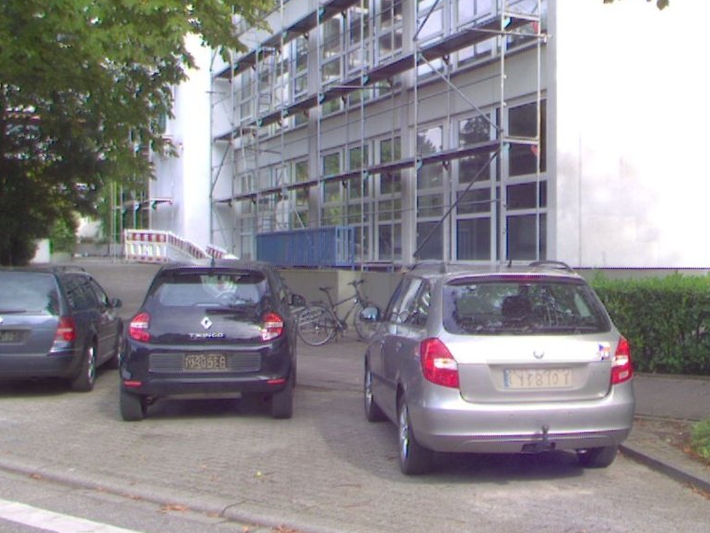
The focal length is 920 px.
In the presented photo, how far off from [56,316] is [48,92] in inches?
398

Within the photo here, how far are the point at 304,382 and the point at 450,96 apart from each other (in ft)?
26.2

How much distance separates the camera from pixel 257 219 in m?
30.2

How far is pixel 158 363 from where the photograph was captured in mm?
8982

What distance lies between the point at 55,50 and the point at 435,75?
7.58m

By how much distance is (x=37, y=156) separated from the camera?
21.3 m

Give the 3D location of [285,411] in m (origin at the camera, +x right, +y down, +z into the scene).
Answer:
(-0.67, 1.37, 9.26)

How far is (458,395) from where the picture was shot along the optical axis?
5981mm

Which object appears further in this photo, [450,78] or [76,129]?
[76,129]

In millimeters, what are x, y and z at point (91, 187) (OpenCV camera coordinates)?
(-6141, -1816, 22737)

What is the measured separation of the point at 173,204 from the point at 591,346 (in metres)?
28.4

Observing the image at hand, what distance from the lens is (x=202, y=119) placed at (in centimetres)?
3140

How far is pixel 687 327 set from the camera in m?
11.2

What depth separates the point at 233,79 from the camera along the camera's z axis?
3166cm

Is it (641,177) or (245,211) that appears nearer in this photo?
(641,177)

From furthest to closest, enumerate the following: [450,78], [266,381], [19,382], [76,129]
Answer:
[76,129] > [450,78] > [19,382] > [266,381]

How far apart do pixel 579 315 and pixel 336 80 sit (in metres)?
18.1

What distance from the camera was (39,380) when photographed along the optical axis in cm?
1226

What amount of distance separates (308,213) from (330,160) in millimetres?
2843

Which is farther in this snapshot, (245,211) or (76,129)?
(245,211)

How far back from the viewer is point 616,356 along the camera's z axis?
19.9 feet

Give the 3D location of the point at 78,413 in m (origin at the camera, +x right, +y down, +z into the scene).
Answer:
(-2.74, 1.43, 9.72)

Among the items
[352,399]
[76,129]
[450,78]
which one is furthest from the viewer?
[76,129]
